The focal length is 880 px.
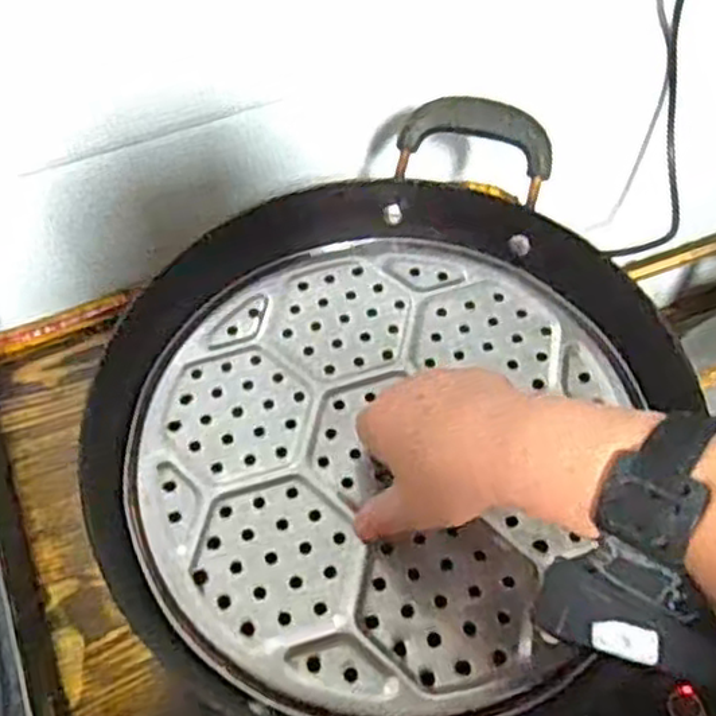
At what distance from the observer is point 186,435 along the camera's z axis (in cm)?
52.7

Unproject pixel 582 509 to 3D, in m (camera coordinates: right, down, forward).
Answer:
(0.089, 0.060, 0.366)

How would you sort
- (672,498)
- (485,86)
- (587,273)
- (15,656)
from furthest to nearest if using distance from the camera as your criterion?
(485,86) > (587,273) > (15,656) > (672,498)

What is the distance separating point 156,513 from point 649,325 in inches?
12.15

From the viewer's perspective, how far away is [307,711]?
17.61 inches

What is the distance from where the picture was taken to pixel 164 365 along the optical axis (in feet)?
1.83

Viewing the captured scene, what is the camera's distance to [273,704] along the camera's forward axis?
0.45 m

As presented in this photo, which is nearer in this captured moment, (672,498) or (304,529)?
(672,498)

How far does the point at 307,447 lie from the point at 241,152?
9.65 inches

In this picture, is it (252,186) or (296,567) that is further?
(252,186)

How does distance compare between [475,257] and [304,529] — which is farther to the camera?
[475,257]

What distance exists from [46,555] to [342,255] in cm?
29.2

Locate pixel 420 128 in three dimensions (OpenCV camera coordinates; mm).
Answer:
(42, -153, 580)

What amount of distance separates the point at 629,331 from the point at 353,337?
0.17 metres

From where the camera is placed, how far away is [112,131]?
0.60 m

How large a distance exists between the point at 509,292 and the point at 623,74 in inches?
11.23

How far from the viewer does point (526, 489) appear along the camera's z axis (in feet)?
1.25

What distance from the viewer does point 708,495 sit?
0.34 metres

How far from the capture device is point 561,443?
14.83 inches

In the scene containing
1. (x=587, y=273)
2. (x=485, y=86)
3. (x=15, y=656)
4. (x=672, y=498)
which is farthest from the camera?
(x=485, y=86)

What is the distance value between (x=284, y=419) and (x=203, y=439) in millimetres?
50

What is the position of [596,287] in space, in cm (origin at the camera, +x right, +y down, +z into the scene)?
(14.8, -4.5, 55.8)

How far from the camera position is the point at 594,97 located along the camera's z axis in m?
0.77
